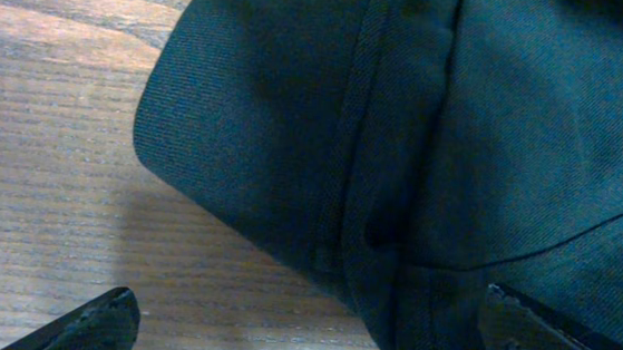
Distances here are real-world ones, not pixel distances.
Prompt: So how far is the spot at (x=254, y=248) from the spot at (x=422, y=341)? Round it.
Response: 6 centimetres

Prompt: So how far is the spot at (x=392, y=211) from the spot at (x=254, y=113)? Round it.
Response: 5 centimetres

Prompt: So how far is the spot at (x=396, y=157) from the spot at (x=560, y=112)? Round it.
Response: 7 centimetres

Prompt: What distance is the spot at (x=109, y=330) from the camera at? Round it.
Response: 8 centimetres

